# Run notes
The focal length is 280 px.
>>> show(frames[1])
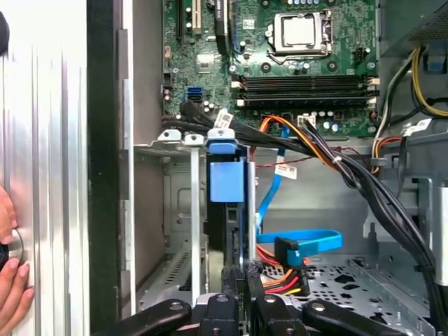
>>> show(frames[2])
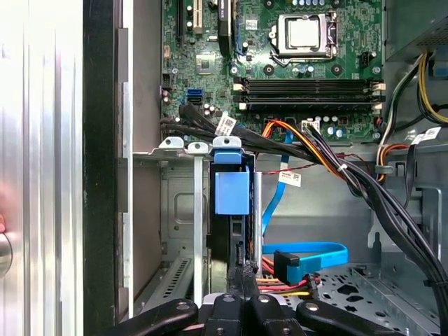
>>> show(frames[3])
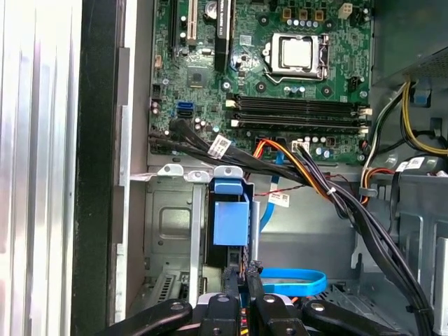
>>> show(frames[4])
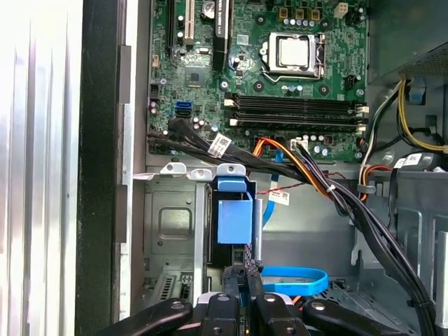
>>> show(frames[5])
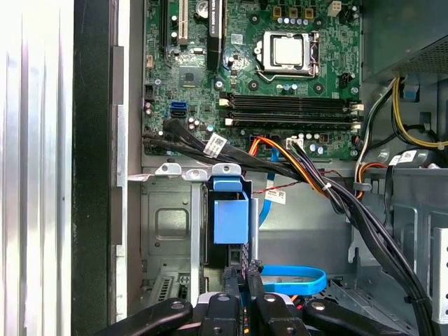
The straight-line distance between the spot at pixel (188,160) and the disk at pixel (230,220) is fifteen centimetres.
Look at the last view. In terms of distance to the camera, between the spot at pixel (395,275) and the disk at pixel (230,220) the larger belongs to the spot at pixel (395,275).
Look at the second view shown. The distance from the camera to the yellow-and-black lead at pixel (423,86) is twenty-eight centimetres.
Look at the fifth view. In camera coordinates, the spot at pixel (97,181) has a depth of fourteen centimetres.
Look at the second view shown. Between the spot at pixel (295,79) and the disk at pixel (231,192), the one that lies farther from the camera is the spot at pixel (295,79).
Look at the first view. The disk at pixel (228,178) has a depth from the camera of eighteen centimetres.
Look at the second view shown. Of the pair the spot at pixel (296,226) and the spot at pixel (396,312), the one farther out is the spot at pixel (296,226).
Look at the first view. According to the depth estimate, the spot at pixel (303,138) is twenty-seven centimetres from the camera.
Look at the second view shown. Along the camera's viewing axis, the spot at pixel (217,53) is thirty-one centimetres out.
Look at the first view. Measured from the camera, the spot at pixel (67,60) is thirty-five centimetres away.
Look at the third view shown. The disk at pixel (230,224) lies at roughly seventeen centimetres from the camera.
